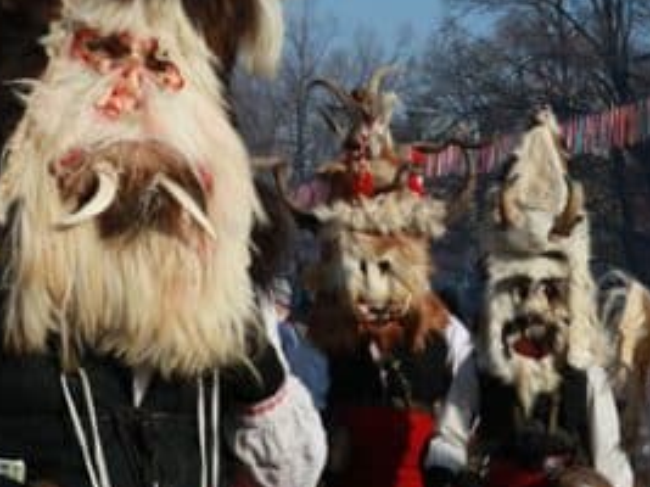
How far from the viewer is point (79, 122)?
3.65 meters

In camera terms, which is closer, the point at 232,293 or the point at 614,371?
the point at 232,293

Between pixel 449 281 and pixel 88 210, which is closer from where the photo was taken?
pixel 88 210

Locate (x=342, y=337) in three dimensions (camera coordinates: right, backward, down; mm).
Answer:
(79, -9978, 426)

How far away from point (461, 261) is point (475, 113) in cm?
851

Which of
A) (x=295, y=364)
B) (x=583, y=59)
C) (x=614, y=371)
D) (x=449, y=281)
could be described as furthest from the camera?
(x=449, y=281)

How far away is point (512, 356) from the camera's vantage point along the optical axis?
9.07 metres

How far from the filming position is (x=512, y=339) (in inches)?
358

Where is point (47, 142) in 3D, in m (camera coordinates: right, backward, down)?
(-0.45, -3.64, -0.17)

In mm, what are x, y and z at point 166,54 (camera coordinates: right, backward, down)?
(-267, -3749, -321)

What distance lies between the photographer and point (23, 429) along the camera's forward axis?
3.66 m

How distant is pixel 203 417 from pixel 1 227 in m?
0.49

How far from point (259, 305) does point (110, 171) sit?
0.45m

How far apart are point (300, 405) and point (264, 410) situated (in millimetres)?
104

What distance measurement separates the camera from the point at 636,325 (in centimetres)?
771

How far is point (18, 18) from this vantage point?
3.82 metres

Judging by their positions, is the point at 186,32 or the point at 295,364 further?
the point at 295,364

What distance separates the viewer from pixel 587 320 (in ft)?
30.0

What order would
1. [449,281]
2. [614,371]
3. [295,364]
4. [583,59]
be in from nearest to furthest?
[614,371], [295,364], [583,59], [449,281]

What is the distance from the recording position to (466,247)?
43110 millimetres

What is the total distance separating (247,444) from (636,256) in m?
32.0

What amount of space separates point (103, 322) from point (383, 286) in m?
6.34

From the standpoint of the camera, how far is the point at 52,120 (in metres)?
3.65
